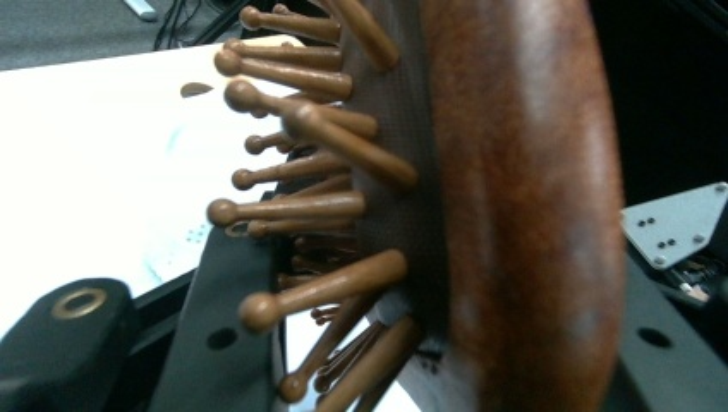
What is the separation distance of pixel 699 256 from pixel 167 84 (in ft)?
1.73

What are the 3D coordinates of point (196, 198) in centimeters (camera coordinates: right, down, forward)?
(-15.6, -0.7, 34.9)

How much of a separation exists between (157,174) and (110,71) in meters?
0.15

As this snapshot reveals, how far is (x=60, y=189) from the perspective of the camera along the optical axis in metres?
0.30

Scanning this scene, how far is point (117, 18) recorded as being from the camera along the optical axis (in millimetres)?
1297

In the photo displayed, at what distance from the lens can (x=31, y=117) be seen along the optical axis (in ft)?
1.06

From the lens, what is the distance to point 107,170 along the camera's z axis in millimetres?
324

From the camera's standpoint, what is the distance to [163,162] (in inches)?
14.05

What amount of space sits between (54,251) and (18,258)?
1.9cm

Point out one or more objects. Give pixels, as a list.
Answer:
- hairbrush (517,206)

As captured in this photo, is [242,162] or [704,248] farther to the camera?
[242,162]

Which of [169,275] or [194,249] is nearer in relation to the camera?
[169,275]

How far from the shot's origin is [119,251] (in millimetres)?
288

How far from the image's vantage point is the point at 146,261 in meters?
0.29

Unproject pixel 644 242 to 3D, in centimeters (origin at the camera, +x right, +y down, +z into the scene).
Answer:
(22.4, 3.0, 29.3)

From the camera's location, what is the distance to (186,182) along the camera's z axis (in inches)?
13.95

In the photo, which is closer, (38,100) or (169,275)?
(169,275)

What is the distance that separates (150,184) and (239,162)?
0.303 feet
